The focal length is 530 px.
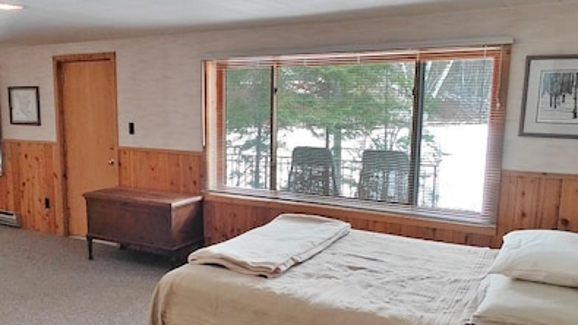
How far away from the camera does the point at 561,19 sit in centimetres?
342

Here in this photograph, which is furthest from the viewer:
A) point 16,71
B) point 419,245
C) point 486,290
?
point 16,71

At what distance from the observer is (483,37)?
3.58m

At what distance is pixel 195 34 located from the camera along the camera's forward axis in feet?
15.0

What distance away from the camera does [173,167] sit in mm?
4854

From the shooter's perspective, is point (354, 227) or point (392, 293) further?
point (354, 227)

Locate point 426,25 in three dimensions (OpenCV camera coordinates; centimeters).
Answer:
(90, -91, 376)

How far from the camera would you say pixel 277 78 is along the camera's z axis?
437 cm

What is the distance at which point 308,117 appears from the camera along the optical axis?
4.31m

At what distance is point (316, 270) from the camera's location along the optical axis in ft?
8.80

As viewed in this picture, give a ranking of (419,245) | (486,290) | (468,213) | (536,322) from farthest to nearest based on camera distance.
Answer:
1. (468,213)
2. (419,245)
3. (486,290)
4. (536,322)

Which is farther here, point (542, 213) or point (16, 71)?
point (16, 71)

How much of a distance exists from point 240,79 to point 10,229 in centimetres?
335

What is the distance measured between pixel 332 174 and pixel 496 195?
118 centimetres

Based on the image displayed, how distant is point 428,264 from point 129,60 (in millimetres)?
3379

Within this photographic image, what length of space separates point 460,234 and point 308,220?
1064 millimetres

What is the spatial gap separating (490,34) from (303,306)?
7.43ft

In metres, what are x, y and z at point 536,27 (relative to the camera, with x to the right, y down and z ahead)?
(1.47, -0.81, 3.48)

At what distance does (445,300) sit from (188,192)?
2925 mm

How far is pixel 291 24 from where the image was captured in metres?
4.09

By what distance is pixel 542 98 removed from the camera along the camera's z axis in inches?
138

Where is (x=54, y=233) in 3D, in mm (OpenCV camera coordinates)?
(-2572, 778, 5593)
